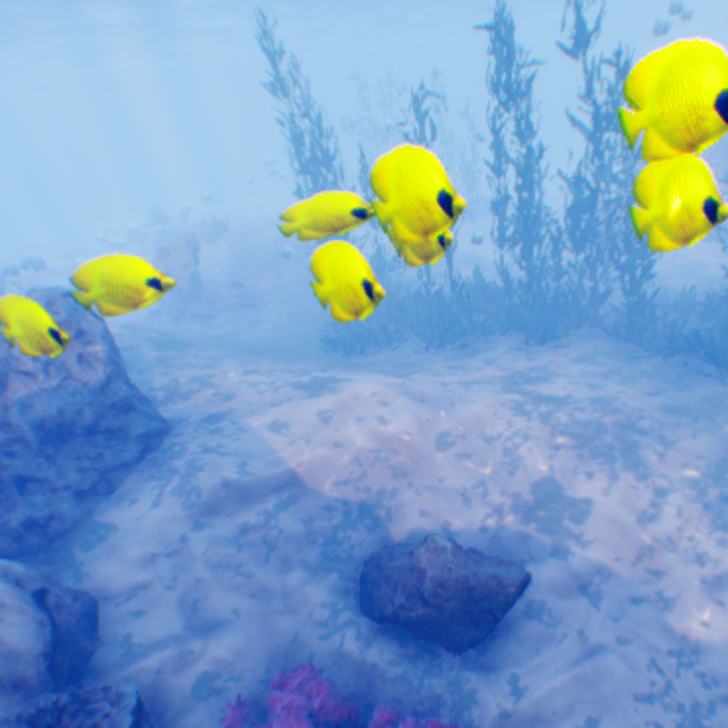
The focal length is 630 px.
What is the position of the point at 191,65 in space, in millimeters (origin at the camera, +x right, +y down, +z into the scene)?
(-16707, -29216, 71251)

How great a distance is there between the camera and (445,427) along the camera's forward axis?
11311mm

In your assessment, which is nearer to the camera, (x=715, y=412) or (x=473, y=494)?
(x=473, y=494)

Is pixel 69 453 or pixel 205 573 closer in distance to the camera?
pixel 205 573

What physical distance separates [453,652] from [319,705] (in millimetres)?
1994

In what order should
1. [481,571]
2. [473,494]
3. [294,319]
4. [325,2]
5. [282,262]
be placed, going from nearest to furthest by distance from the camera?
[481,571], [473,494], [294,319], [282,262], [325,2]

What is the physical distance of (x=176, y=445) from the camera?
11.6 m

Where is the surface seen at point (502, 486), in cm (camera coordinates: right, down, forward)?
(241, 215, 1043)

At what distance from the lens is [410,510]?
10204 millimetres

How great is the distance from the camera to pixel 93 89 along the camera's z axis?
83223 mm

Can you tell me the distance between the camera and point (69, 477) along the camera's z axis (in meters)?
10.5

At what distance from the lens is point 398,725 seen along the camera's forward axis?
7.68 m

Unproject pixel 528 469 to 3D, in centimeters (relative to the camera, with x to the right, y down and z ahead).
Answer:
(291, 189, 1065)

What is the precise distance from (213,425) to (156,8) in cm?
3722

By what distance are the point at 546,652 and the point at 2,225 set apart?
290 ft

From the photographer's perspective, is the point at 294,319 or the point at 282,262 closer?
the point at 294,319

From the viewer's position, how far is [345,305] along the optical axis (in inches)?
172

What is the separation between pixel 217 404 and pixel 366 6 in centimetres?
4365

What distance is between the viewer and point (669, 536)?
9252 millimetres

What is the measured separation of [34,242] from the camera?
57803 mm

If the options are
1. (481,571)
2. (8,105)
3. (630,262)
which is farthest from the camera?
(8,105)

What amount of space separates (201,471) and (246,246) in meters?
17.4

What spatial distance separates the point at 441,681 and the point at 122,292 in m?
6.36
